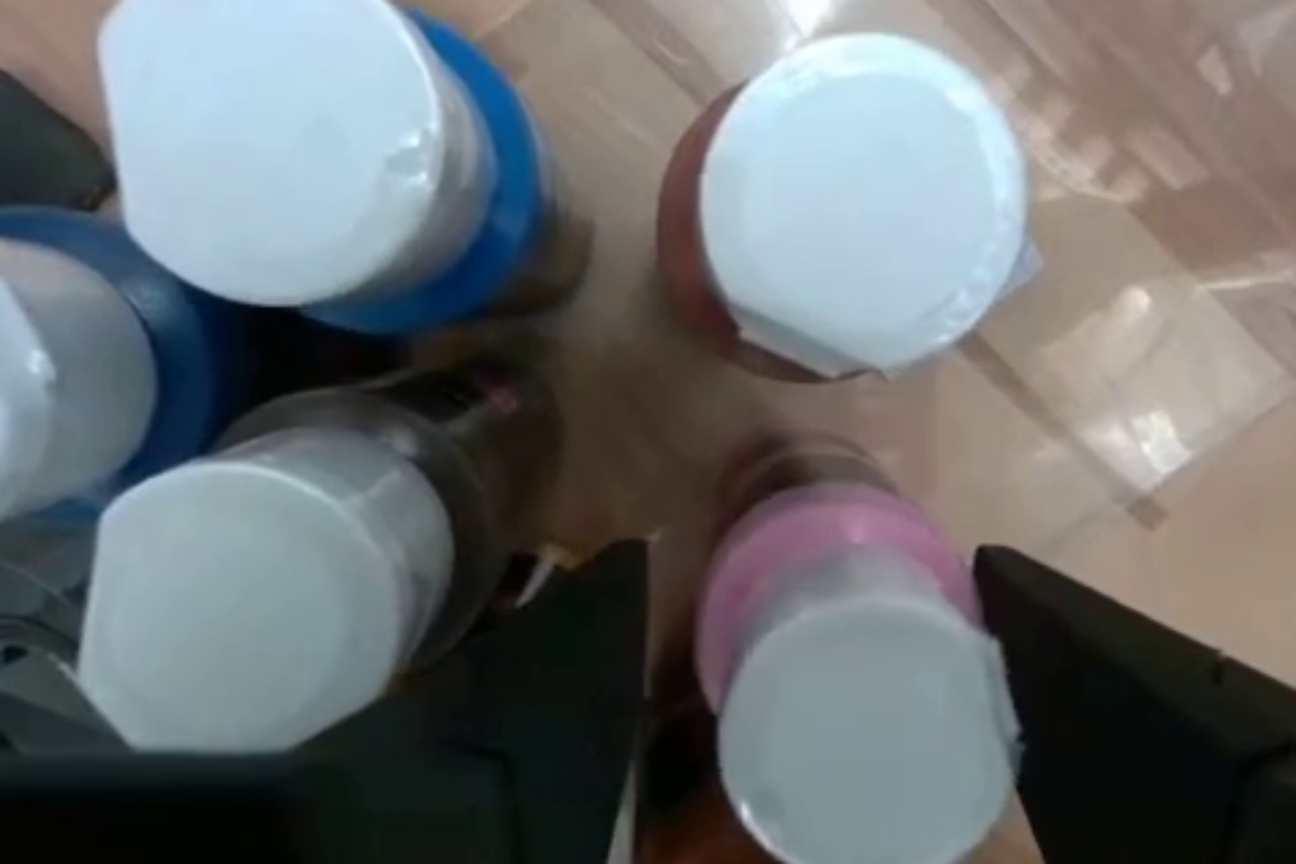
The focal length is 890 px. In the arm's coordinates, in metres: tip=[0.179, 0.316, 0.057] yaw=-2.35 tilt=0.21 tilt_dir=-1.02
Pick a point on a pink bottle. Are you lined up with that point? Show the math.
Pink bottle: at (851, 683)
Going straight down, the gripper lands at: (812, 576)
Offset right in the picture ≈ -0.002 m
Offset up in the picture ≈ 0.002 m
Picture right, in the arm's axes = (cos(yaw), sin(yaw)) = (cos(-2.35), sin(-2.35)) = (-0.703, -0.711)
Picture up, in the arm's axes = (-sin(yaw), cos(yaw)) = (0.711, -0.703)
Move = offset right × picture right + offset up × picture up = -0.002 × (-0.703, -0.711) + 0.002 × (0.711, -0.703) = (0.003, 0.000) m
New position = tip + move = (0.179, 0.316) + (0.003, 0.000) = (0.182, 0.316) m
Distance to move = √(0.003² + 0.000²) = 0.003 m
Lined up (within 0.02 m)? 0.003 < 0.02, so yes
